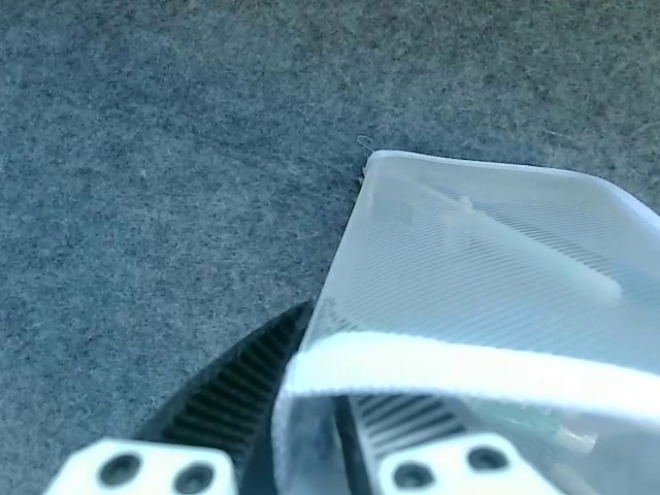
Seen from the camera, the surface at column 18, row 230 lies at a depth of 276 mm.
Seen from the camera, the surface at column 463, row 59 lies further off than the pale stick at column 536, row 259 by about 37 mm.
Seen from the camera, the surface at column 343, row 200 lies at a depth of 272 mm.
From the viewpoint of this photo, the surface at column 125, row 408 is 264 mm away.
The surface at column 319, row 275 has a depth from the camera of 268 mm.
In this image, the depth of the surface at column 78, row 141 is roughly 281 mm.
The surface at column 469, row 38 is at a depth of 279 mm.
